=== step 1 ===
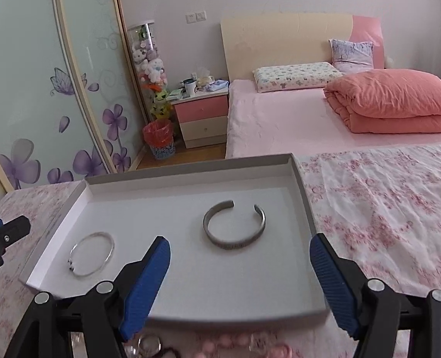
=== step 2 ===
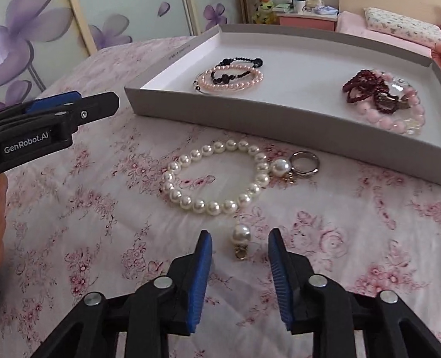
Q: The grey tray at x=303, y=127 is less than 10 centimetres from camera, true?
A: no
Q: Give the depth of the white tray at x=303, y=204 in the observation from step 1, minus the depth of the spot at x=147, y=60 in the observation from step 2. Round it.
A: -12 centimetres
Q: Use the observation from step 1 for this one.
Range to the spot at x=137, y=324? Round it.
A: 7 centimetres
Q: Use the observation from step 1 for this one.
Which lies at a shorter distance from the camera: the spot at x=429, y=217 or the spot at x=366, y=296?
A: the spot at x=366, y=296
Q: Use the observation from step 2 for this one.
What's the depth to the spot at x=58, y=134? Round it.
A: 11 centimetres
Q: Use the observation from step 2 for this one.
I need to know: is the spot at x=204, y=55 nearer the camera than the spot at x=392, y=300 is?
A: no
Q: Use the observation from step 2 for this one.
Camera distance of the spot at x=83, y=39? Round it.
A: 75 centimetres
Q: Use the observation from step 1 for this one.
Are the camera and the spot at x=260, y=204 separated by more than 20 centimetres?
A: yes
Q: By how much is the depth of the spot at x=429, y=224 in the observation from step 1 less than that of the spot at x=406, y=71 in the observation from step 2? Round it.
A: 3 centimetres
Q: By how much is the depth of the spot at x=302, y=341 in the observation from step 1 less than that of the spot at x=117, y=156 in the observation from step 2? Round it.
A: 6 centimetres
